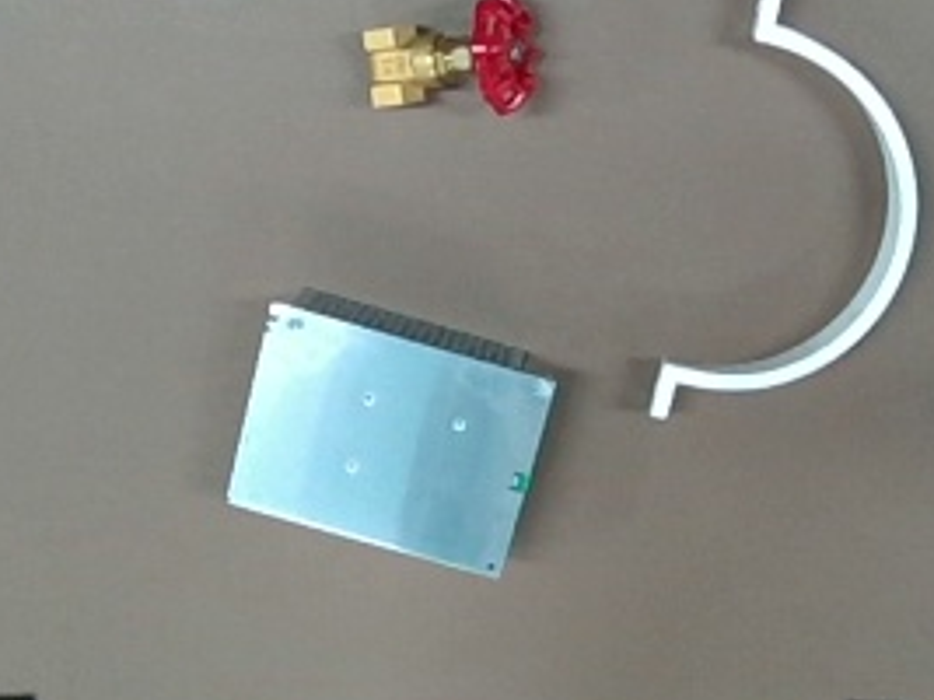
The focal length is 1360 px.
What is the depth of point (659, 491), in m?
0.640
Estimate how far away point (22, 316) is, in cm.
64.2
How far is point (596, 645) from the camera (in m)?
0.658
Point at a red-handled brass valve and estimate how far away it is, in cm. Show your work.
Location: (411, 57)
Opposite edges: (369, 52), (540, 52)
Span in the image = 540 − 369 = 171 px
Real span ≈ 7.4 cm
Depth = focal length × real span / span in the image = 1360 × 7.4 / 171 = 58.9 cm
